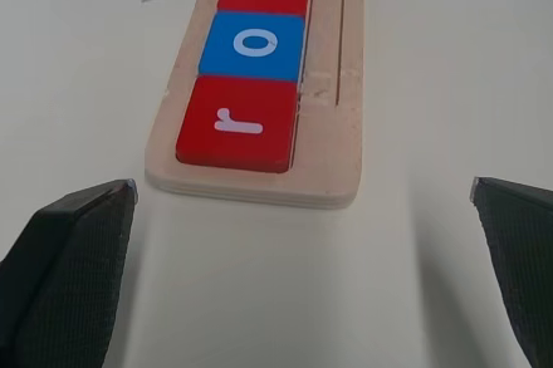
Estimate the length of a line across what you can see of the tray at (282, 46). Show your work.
Actual size ≈ 5.7 cm
Endpoints: (182, 44), (362, 49)
Size in pixels = sqrt((362 - 182)^2 + (49 - 44)^2) = 180 px
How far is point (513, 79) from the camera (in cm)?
15.6
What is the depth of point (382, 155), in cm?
13.8
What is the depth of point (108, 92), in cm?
15.5
